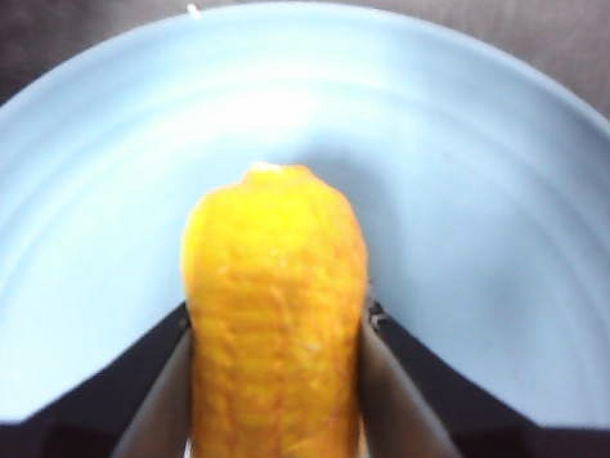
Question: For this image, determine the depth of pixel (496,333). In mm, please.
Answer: about 136 millimetres

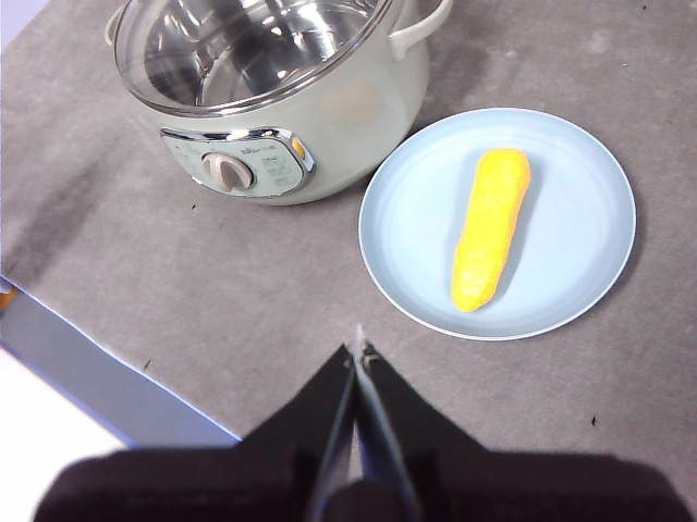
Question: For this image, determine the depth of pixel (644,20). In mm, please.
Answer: about 435 millimetres

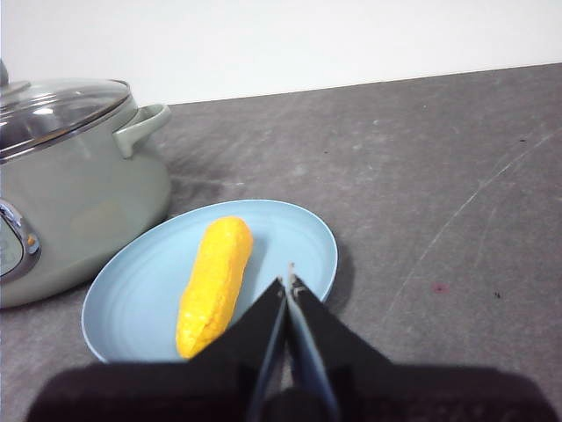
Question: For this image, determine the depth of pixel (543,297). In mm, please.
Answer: about 259 millimetres

